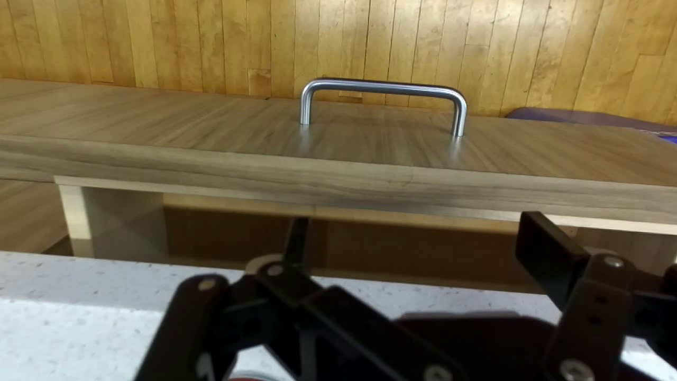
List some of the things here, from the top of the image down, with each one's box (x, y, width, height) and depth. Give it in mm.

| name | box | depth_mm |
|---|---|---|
| wooden drawer | [164, 194, 513, 98] | 328 |
| black object | [136, 212, 541, 169] | 90 |

